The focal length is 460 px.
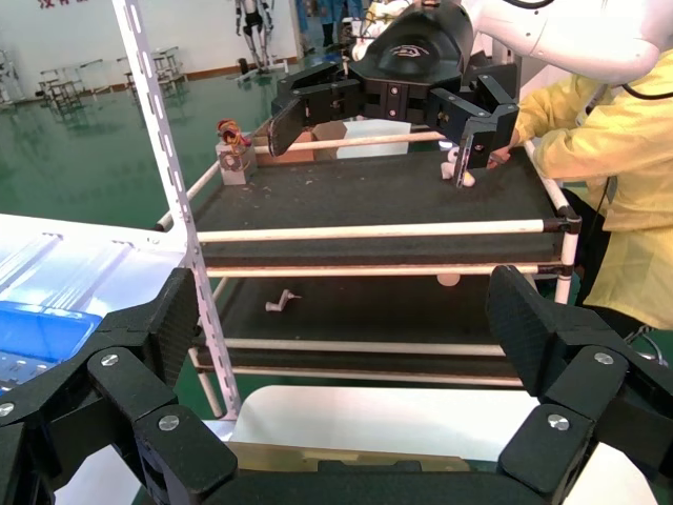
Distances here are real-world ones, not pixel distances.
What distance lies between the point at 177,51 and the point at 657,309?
6.352 metres

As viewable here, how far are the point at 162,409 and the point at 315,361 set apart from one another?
124.9 cm

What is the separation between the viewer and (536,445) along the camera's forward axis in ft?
0.266

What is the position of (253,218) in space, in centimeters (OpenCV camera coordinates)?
(-23.9, -9.8, 130.8)

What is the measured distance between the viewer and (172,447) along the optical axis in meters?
0.079

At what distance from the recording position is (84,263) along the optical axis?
61.9 cm

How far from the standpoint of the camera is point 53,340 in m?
0.437

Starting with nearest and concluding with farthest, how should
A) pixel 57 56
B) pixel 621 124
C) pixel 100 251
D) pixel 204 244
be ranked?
1. pixel 100 251
2. pixel 621 124
3. pixel 204 244
4. pixel 57 56

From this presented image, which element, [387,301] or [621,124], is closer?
[621,124]

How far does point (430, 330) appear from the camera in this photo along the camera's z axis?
1340 millimetres

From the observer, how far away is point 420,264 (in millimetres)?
1107

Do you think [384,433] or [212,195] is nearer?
[384,433]

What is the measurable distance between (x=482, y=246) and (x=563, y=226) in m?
0.178

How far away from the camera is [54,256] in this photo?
0.630 meters

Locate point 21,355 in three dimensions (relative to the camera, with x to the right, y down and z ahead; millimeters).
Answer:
(-323, 105, 448)

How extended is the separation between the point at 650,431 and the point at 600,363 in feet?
0.054

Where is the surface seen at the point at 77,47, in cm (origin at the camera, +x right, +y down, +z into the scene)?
(-338.3, -266.9, 579.4)

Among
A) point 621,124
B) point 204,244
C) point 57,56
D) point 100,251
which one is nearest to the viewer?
point 100,251

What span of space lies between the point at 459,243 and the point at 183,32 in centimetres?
598.9

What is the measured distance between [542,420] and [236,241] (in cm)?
115.9

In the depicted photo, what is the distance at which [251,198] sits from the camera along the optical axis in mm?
1444

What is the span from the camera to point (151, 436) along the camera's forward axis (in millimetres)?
82

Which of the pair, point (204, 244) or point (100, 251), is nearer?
point (100, 251)
